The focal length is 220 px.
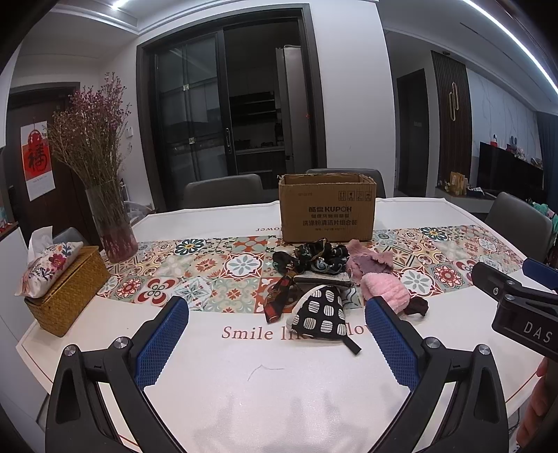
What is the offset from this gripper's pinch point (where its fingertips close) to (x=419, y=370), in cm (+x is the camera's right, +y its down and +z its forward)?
(5.2, 1.3, -7.7)

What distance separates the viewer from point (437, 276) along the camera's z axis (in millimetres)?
361

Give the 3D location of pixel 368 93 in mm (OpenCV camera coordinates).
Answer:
(705, -1103, 1258)

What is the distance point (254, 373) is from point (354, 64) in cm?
185.9

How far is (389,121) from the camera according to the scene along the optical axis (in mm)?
1339

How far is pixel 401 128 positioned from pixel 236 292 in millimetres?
4115

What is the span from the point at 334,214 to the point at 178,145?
1.715 m

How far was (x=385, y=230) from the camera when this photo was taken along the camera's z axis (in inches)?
22.50

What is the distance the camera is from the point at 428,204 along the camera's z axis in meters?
0.740

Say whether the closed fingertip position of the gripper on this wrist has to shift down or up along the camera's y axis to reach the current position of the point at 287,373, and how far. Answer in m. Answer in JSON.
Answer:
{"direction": "down", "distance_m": 0.145}

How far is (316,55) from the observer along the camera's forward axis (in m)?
1.154

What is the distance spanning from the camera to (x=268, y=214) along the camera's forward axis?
75.9 centimetres

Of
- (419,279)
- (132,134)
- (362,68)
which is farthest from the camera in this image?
(132,134)

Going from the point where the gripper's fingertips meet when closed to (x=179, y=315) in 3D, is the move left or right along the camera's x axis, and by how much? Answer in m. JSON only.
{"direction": "left", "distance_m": 0.050}

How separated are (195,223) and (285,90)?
1.477 meters

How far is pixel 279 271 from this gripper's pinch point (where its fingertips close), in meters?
0.320

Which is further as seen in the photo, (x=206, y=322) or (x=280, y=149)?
(x=280, y=149)

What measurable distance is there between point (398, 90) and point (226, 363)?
4.303 meters

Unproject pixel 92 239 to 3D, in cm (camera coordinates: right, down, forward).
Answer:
(-176.3, 2.5, 148.8)

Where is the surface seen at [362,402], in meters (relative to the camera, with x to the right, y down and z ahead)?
(0.104, 0.201, 0.187)

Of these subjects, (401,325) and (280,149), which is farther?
(280,149)

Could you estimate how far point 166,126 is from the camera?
5.116 ft

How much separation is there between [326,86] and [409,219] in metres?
1.242

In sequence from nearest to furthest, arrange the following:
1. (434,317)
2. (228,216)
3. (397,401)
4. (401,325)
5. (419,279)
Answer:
(401,325) < (397,401) < (434,317) < (419,279) < (228,216)

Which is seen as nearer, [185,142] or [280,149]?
[185,142]

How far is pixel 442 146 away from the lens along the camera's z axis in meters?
1.974

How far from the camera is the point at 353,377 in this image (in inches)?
8.71
